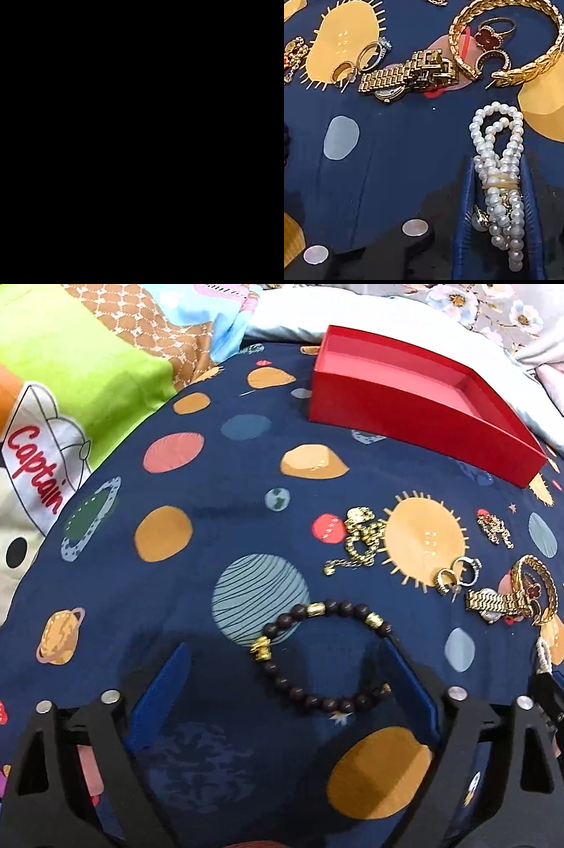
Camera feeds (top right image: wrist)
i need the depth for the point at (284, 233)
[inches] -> 6 inches.
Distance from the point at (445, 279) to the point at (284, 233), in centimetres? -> roughly 13 centimetres
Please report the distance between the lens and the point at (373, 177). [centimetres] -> 15 centimetres, roughly.
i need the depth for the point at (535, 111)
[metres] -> Roughly 0.13 metres from the viewpoint.
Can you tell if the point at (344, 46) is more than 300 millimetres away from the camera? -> No
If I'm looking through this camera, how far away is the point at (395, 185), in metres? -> The point at (395, 185) sits about 0.15 metres away.
